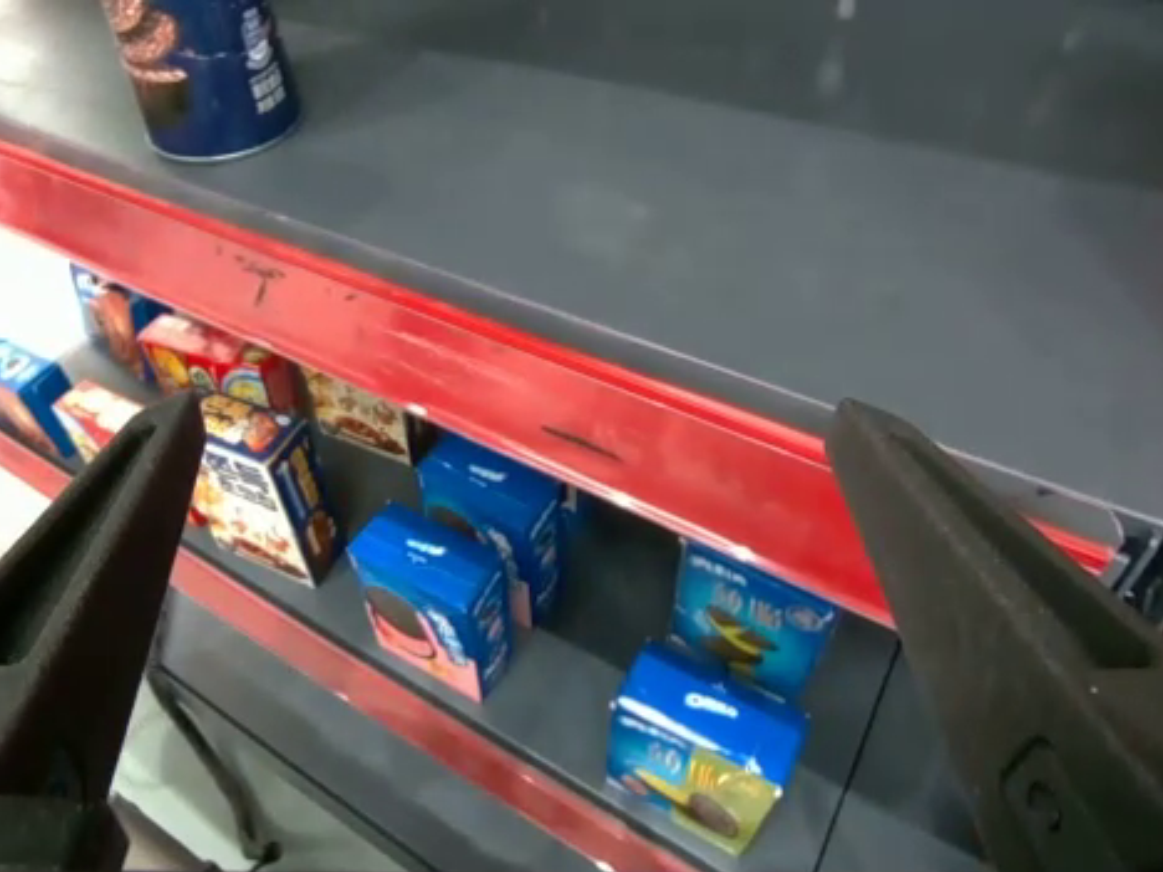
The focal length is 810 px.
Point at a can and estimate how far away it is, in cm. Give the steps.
Location: (200, 45)
Edge pixels: (134, 91), (278, 43)
Apparent size = sqrt((278 - 134)^2 + (91 - 43)^2) = 152 px
True size: about 6.0 cm
Depth = focal length * true size / apparent size = 810 * 6.0 / 152 = 32.0 cm
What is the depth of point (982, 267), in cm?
24.0
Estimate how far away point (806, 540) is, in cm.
21.9
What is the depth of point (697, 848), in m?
0.494
